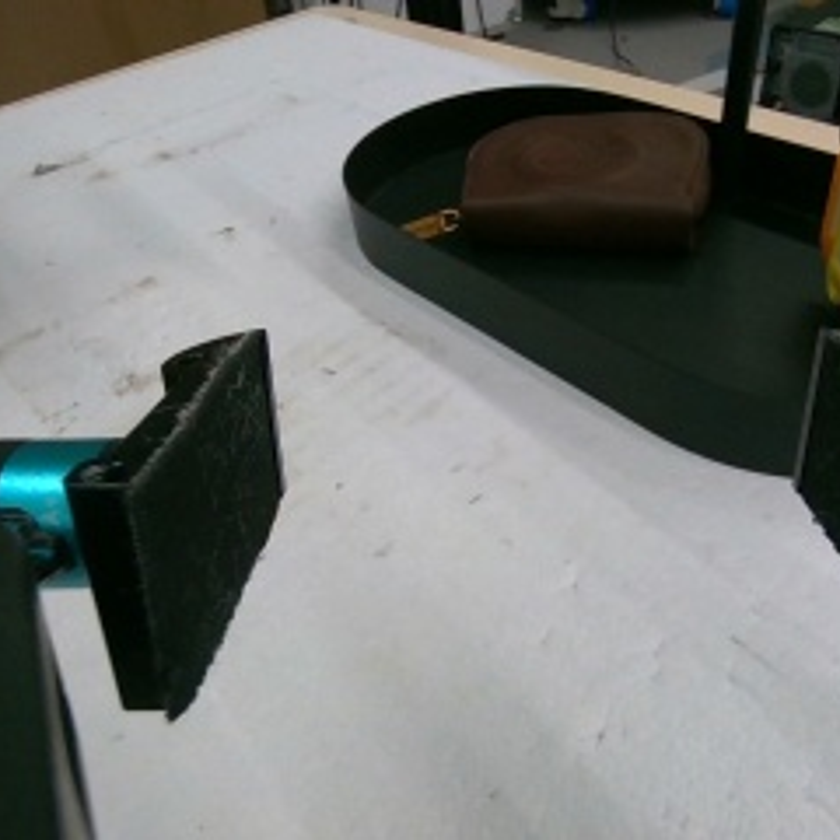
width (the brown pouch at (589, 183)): 10 centimeters
